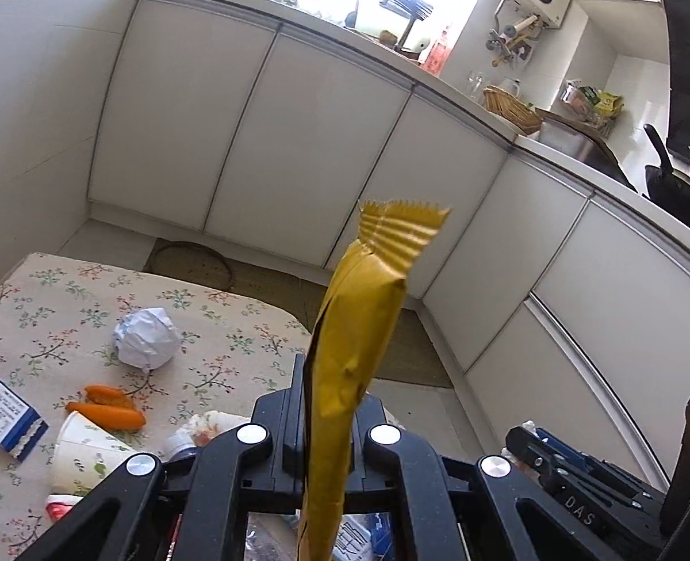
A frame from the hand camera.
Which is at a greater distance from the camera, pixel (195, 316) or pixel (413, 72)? Pixel (413, 72) is further away.
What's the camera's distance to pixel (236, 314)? It's roughly 50.0 centimeters from the lens.
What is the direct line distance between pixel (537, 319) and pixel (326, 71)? Approximately 83.7 centimeters.
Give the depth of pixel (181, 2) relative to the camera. Looks like 61.5 centimeters.
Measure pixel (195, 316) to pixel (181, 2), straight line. ~79.7 centimeters
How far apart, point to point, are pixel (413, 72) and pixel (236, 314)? Close to 78.6 centimeters.
